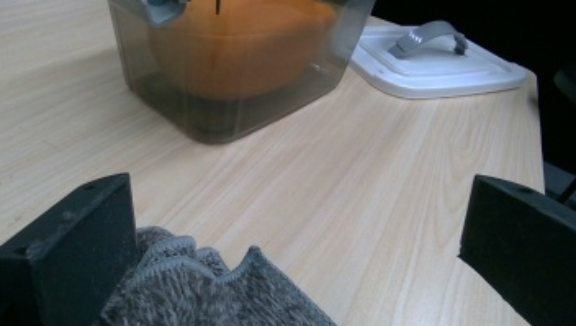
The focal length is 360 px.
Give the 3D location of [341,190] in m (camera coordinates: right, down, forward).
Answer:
(0.038, 0.020, 0.262)

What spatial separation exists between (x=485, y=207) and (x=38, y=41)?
1.374 feet

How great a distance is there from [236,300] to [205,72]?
0.146m

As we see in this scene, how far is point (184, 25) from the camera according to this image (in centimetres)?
21.7

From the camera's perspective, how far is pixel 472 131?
1.195 ft

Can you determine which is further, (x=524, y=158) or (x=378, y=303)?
(x=524, y=158)

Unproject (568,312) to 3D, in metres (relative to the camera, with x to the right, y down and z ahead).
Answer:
(0.049, 0.026, 0.064)

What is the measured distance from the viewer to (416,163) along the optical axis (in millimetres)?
305

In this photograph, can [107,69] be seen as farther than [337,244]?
Yes

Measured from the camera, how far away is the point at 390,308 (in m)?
0.197

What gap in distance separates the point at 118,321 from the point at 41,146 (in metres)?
0.176

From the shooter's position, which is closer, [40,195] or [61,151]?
[40,195]

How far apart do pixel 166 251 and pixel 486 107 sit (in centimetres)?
39.5

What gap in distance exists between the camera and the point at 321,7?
0.873 ft

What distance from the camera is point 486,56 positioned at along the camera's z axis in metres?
0.501

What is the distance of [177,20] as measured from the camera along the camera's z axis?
0.716 ft

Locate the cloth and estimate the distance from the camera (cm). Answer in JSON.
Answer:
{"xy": [223, 312], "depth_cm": 14.8}

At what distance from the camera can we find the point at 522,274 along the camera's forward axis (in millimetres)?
73
